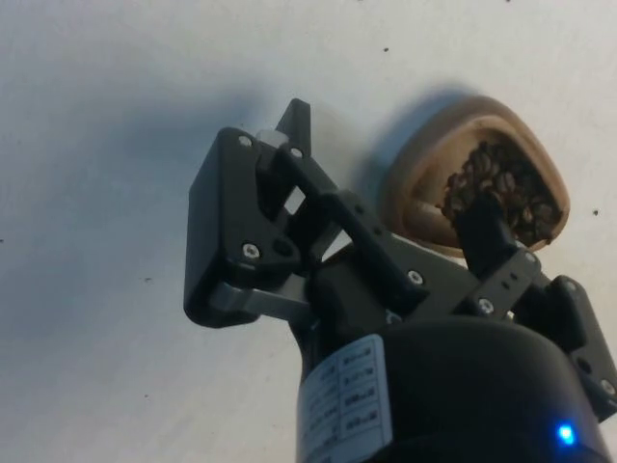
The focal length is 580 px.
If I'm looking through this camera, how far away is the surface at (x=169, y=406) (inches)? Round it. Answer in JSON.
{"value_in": 14}
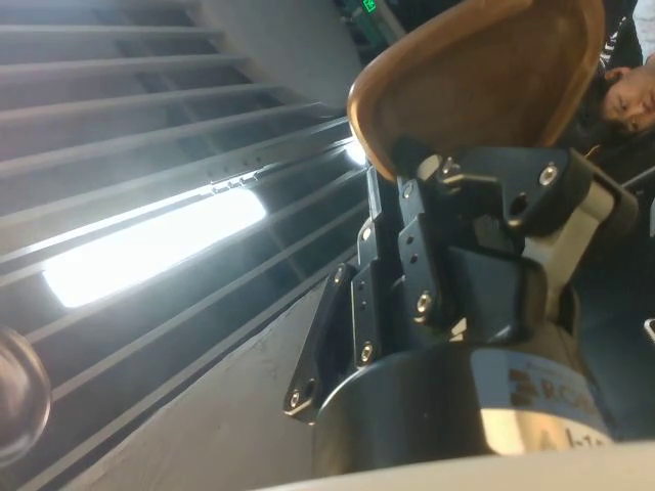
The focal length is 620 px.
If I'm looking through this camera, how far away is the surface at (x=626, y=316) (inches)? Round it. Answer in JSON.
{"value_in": 99}
